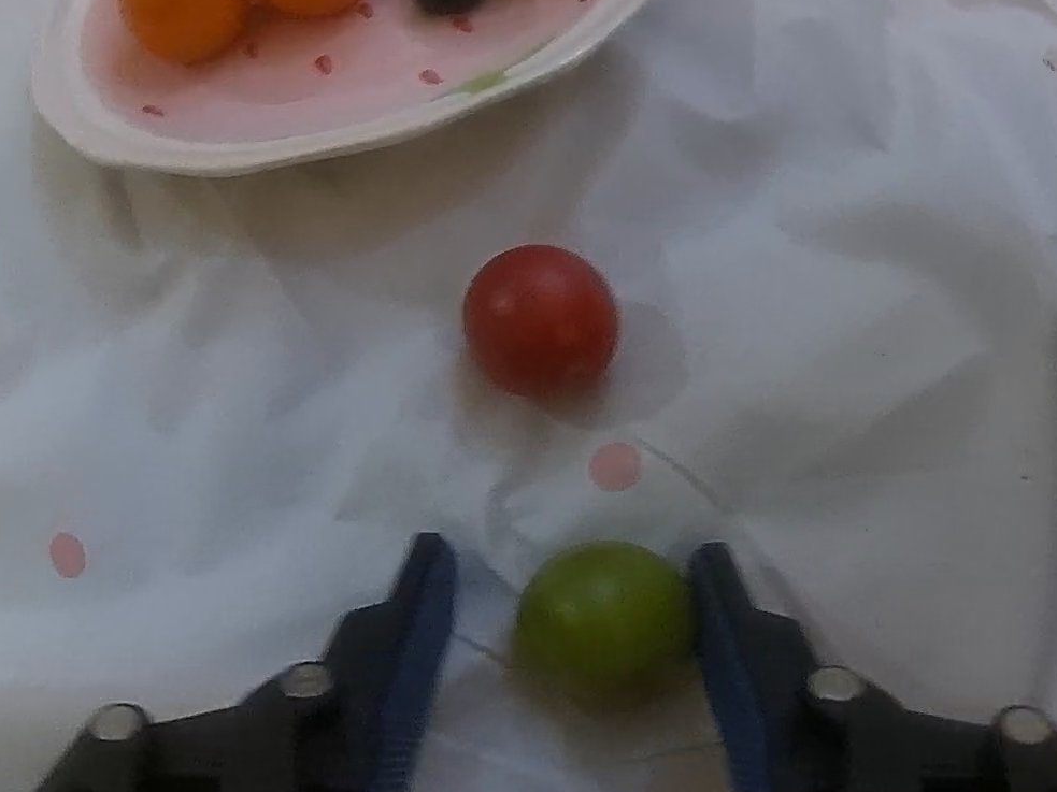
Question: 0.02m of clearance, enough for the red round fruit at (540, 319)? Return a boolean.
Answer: False

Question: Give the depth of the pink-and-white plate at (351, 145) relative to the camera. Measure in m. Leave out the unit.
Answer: 0.119

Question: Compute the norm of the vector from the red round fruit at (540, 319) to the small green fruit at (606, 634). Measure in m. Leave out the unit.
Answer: 0.058

